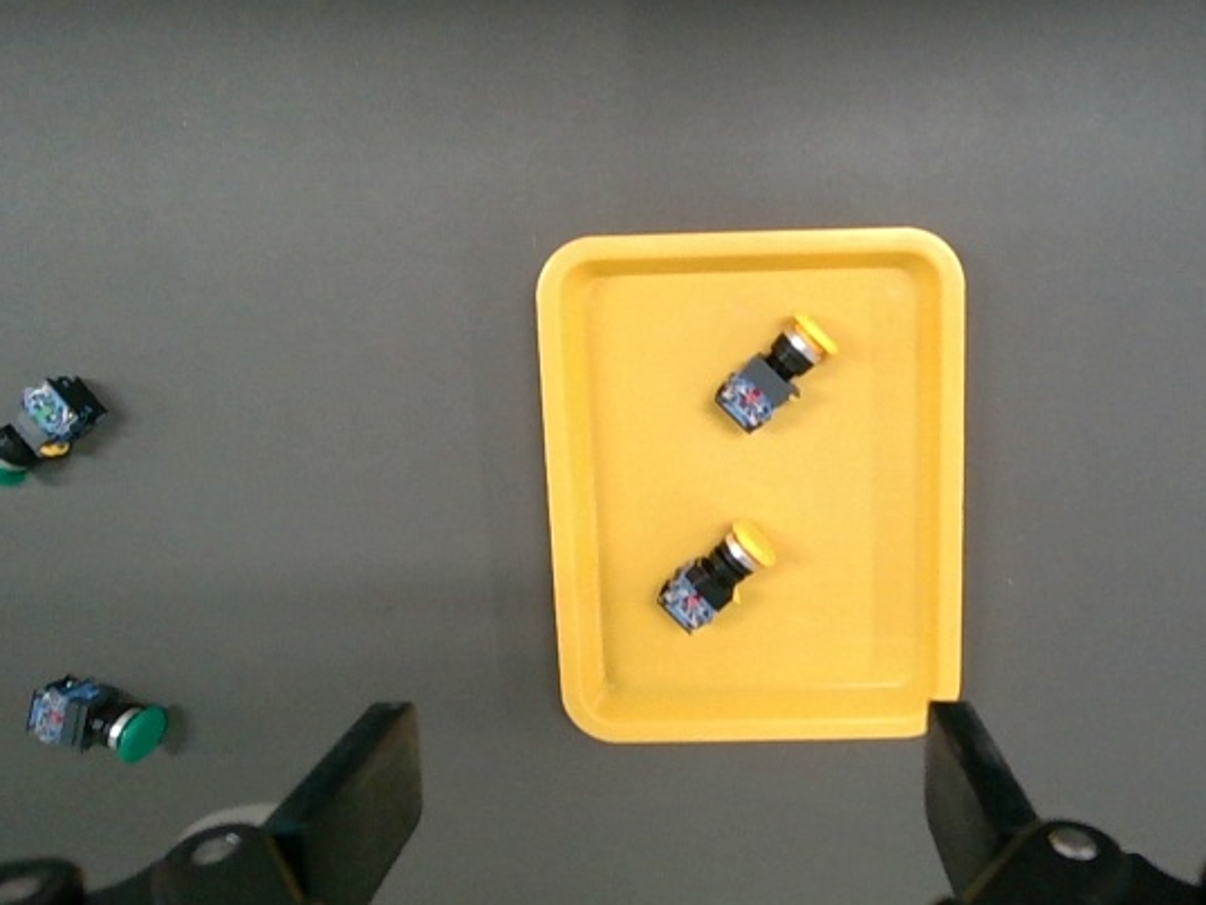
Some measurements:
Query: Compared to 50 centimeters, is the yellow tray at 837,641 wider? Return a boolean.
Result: false
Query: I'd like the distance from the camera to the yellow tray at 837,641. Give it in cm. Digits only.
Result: 59.5
